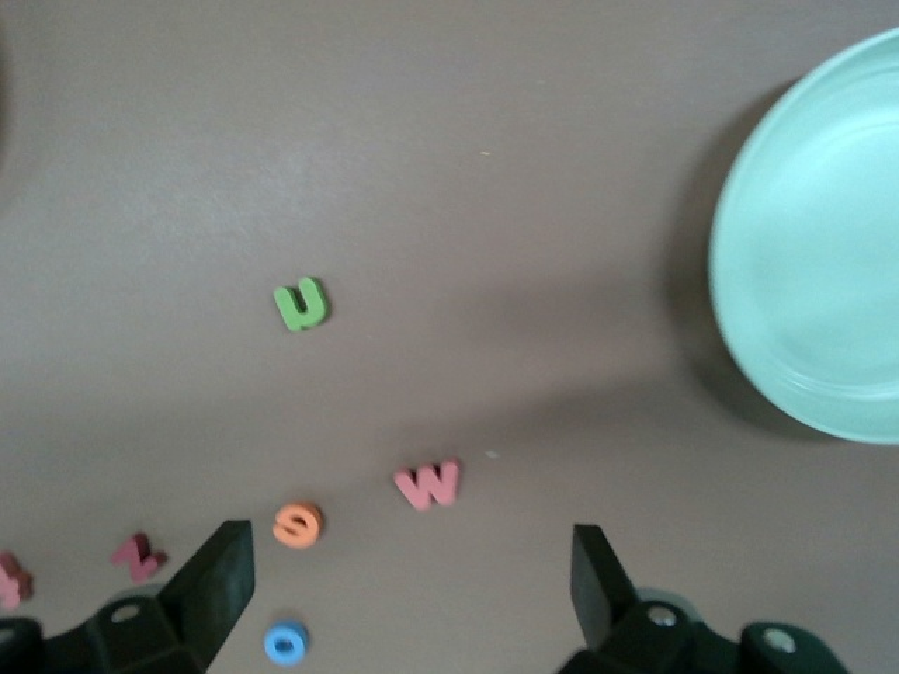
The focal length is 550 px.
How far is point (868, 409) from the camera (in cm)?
28.9
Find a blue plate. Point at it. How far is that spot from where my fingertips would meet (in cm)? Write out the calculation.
Where the fingertips would meet: pixel (417, 537), depth ≈ 16.4 cm
Blue plate: pixel (804, 256), depth ≈ 28.0 cm
Ahead = object depth - fingertip depth = 28.0 - 16.4 = 11.6 cm
Right of the fingertips ≈ 19.3 cm
Down from the fingertips ≈ -10.3 cm
Distance = √(ahead² + right² + down²) = √(11.6² + 19.3² + (-10.3)²) = 24.8 cm
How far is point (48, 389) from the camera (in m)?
0.308
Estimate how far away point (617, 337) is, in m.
0.296
